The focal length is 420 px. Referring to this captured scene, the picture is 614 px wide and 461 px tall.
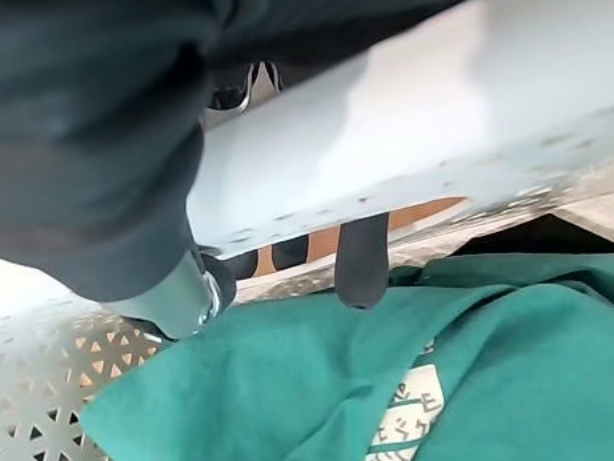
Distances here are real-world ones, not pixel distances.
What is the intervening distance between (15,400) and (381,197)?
0.518 ft

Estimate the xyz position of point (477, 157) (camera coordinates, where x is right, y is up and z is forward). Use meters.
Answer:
(0.029, 0.012, 0.077)

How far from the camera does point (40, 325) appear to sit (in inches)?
5.71

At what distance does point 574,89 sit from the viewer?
0.224 feet

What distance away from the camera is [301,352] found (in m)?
0.16

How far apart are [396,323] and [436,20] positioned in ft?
0.36

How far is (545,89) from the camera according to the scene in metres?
0.07

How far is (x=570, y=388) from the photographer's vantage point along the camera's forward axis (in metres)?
0.14

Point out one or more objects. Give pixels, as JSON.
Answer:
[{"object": "teal garment", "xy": [416, 427]}]

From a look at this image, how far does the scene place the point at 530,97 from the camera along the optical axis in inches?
2.71

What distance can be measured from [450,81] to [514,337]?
114 mm

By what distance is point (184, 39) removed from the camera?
0.153 feet

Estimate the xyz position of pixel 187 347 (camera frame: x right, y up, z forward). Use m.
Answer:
(-0.048, -0.047, 0.162)

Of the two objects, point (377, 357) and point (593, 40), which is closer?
point (593, 40)

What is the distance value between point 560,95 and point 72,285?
0.08 meters

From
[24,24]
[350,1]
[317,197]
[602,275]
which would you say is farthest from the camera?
[602,275]

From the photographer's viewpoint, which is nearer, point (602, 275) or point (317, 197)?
point (317, 197)

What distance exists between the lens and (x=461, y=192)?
109 mm
